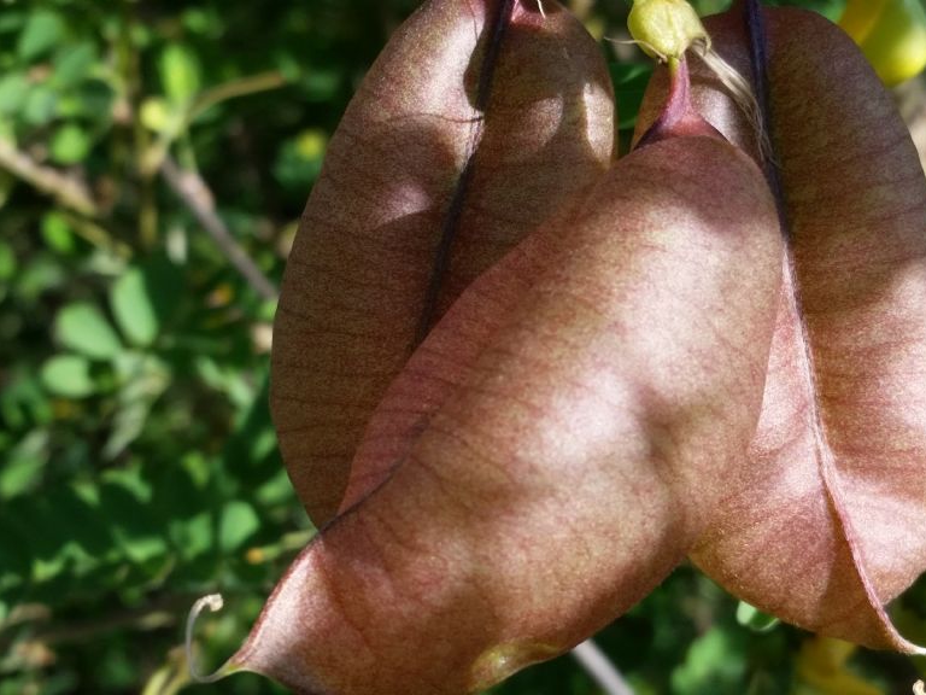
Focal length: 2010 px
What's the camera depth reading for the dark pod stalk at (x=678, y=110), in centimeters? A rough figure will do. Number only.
18
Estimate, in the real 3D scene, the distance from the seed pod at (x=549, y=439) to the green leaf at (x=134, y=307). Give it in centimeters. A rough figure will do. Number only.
15
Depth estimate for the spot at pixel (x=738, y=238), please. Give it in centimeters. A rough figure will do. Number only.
17
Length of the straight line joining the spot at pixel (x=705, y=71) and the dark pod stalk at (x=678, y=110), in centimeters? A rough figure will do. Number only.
1
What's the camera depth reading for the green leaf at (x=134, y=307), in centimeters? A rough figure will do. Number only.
30
